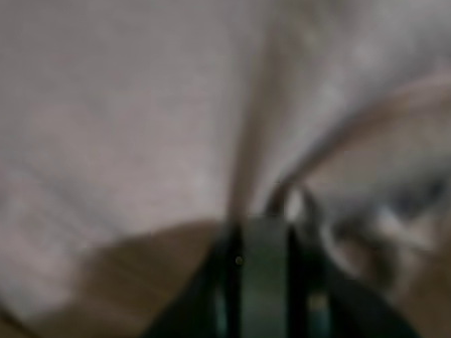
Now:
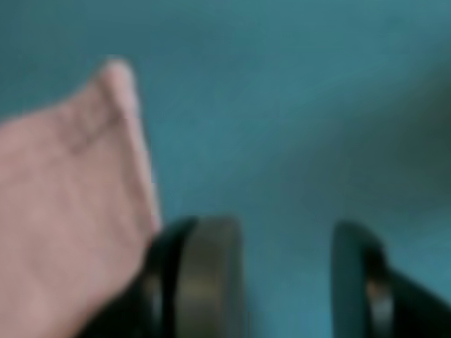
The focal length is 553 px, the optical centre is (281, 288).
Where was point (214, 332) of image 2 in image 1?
on the gripper
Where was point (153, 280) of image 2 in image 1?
on the gripper
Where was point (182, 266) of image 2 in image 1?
on the gripper
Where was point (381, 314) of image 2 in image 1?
on the gripper
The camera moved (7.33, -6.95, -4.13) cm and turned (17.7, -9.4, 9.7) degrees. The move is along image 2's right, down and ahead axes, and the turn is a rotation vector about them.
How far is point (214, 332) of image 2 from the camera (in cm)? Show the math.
Match in image 1: it moves with the camera, so can't triangulate
Estimated depth ~ 8.7 cm
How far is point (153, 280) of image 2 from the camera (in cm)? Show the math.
Match in image 1: it moves with the camera, so can't triangulate
Estimated depth ~ 9.0 cm
